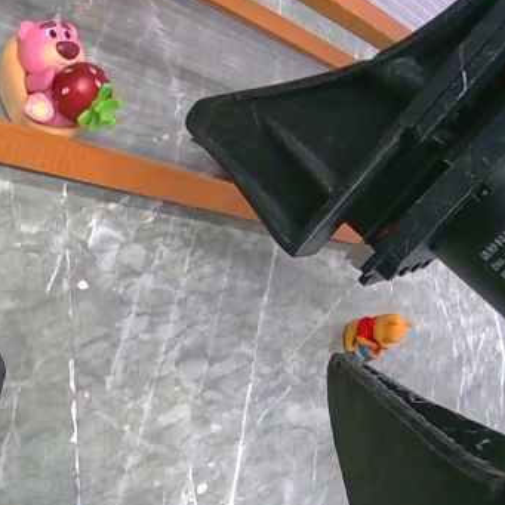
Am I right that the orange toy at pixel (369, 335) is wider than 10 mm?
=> yes
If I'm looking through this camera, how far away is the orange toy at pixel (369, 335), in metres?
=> 0.459 m
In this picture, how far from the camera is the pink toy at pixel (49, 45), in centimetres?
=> 29.7 cm
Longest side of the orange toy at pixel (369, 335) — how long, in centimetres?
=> 4.9 cm
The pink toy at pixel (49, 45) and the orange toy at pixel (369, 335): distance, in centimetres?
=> 31.4 cm
